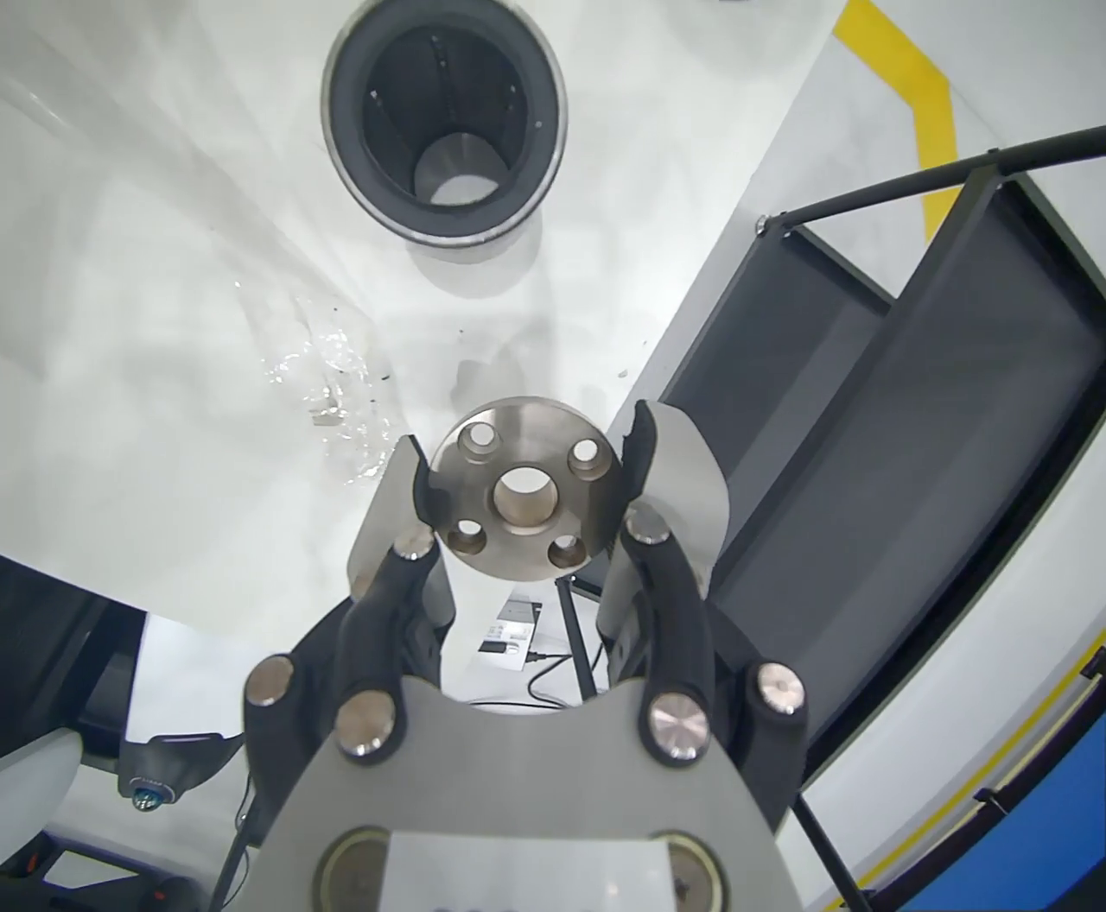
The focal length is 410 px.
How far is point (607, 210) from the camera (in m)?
0.152
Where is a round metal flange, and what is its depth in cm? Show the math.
Pixel: (524, 499)
Edges: (525, 397), (525, 580)
Span in the image = 580 − 397 = 183 px
Actual span ≈ 5.0 cm
Distance from the camera = focal length × actual span ÷ span in the image = 410 × 5.0 ÷ 183 = 11.2 cm
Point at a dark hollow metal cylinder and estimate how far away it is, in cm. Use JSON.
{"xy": [444, 120], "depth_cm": 12.7}
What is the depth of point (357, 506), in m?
0.189
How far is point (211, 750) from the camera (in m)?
0.532
